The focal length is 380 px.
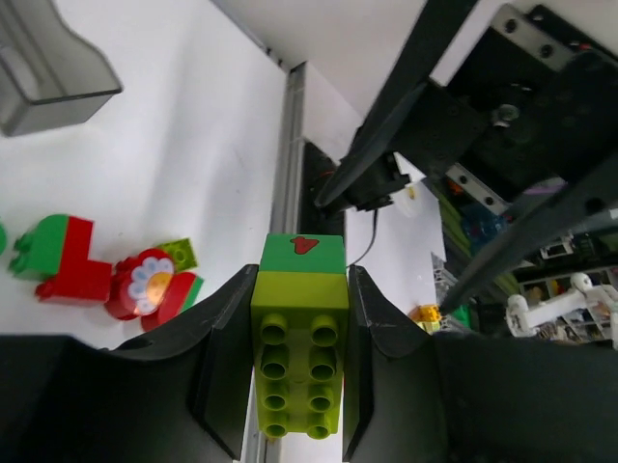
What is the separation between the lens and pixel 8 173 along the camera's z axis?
293 millimetres

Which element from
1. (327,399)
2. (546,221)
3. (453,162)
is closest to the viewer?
(327,399)

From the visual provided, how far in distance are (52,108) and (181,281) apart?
171mm

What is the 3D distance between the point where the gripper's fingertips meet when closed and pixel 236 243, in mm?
322

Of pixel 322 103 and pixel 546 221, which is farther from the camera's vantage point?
pixel 322 103

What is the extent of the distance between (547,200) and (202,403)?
0.169 m

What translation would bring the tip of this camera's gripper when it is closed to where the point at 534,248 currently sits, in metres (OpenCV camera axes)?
(0.109, -0.011, 0.022)

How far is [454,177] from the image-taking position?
0.231m

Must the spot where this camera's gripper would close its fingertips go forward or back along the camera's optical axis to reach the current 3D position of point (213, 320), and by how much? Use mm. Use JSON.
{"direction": "back", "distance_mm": 59}

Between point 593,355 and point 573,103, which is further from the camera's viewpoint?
point 573,103

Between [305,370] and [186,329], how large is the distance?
0.195ft

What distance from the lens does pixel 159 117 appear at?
42.3 centimetres

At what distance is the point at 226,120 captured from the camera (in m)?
0.508

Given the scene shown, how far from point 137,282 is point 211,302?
246 millimetres

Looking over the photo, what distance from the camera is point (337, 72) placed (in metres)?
0.731

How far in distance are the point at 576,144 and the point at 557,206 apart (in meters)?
0.035

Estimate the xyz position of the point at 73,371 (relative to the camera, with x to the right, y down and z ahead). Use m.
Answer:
(-0.026, 0.015, 0.042)

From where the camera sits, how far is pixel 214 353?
0.084 m

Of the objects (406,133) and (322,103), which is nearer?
(406,133)

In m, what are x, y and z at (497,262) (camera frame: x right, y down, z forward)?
(0.087, 0.013, 0.173)

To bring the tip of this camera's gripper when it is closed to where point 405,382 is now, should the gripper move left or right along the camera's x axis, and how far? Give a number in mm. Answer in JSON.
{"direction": "right", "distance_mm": 18}

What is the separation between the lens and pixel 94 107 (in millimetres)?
324

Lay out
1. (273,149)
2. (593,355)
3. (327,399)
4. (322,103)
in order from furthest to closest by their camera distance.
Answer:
(322,103)
(273,149)
(327,399)
(593,355)

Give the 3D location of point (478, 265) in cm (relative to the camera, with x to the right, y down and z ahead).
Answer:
(8.0, 1.5, 17.8)

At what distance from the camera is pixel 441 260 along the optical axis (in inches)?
39.87

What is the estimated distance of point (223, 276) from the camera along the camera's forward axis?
431 mm

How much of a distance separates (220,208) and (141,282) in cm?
15.7
